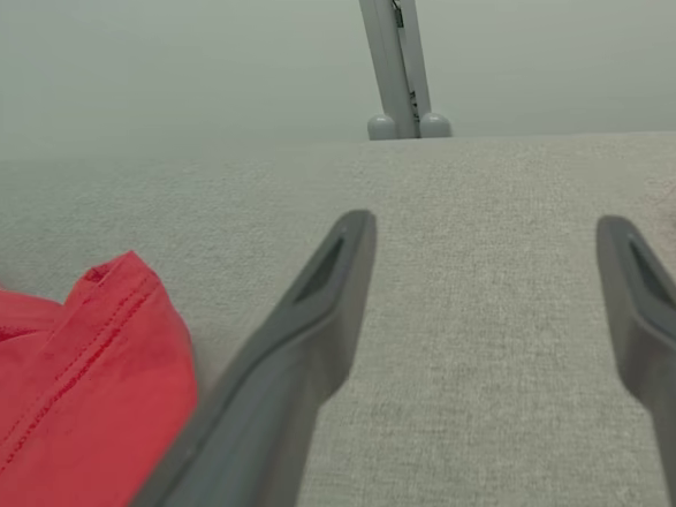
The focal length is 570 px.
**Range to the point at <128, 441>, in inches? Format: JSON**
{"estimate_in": 9.4}

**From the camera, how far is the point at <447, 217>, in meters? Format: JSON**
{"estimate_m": 0.315}

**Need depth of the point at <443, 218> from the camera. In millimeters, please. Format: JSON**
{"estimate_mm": 316}

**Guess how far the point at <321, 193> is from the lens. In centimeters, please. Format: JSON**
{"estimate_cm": 37.0}

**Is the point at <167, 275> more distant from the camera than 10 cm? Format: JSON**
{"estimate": true}

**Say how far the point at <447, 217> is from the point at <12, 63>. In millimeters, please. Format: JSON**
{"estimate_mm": 786}

